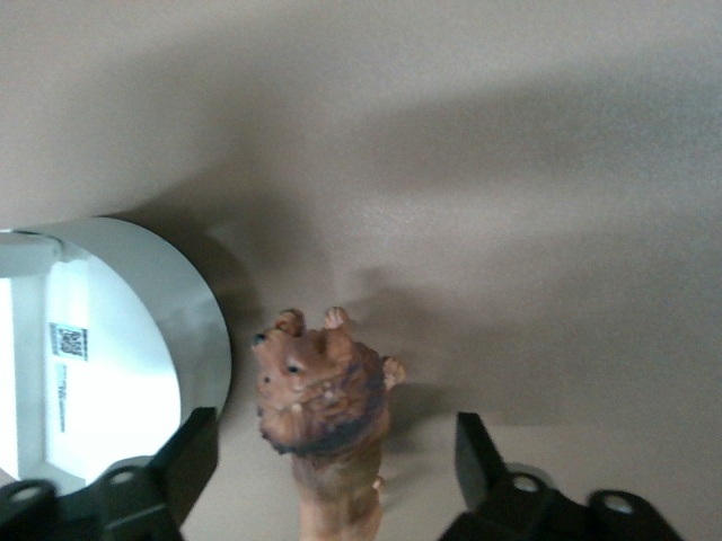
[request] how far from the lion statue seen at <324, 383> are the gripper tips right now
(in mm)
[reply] 71
